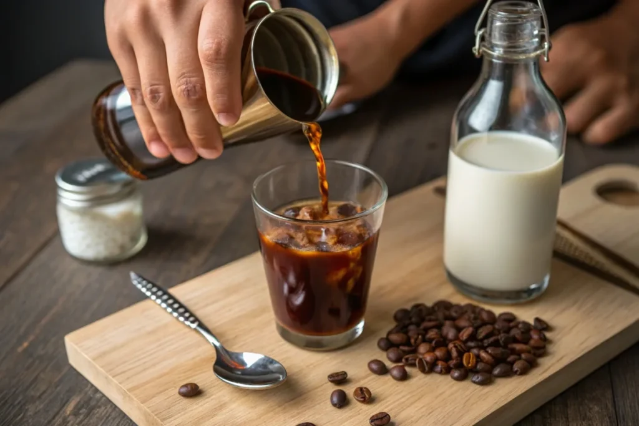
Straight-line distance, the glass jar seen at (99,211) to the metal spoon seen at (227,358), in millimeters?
roughly 176 millimetres
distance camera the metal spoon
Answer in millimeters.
roughly 723 millimetres
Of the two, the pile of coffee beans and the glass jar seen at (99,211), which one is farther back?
the glass jar
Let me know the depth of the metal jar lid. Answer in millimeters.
roughly 840 millimetres
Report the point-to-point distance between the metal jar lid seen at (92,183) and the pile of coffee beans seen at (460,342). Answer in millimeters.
roughly 284 millimetres
